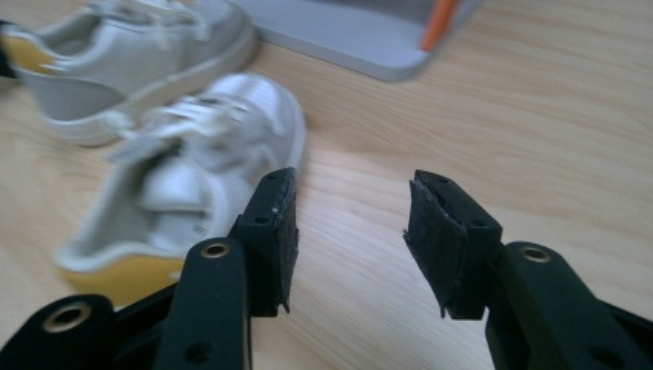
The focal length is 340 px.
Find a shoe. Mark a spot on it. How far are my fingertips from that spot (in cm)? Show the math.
Where the fingertips would meet: at (352, 204), depth ≈ 11.2 cm
Shoe: at (137, 51), depth ≈ 20.5 cm
Ahead = object depth - fingertip depth = 20.5 - 11.2 = 9.3 cm
Right of the fingertips ≈ -12.5 cm
Down from the fingertips ≈ -8.9 cm
Straight-line distance = √(ahead² + right² + down²) = √(9.3² + (-12.5)² + (-8.9)²) = 17.9 cm
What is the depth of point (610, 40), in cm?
25.6
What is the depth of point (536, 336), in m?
0.05
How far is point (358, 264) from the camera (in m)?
0.16
